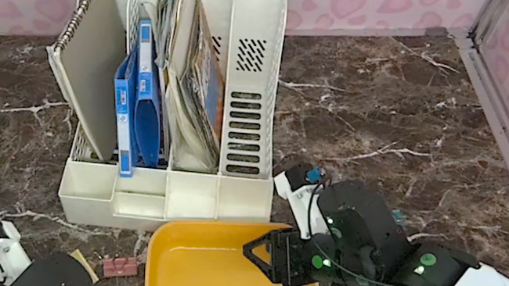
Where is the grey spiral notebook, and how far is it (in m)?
(85, 49), 0.868 m
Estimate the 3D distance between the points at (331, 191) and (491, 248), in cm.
44.4
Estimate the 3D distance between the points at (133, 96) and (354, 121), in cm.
46.2
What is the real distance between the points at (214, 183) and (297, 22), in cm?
49.0
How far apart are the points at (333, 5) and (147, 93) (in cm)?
56.0
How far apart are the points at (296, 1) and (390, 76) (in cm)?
23.9
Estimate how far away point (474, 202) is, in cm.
98.2
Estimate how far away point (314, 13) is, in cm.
123.4
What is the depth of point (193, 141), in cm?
97.9
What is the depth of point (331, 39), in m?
1.231
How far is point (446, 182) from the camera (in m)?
1.009
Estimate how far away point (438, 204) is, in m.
0.981
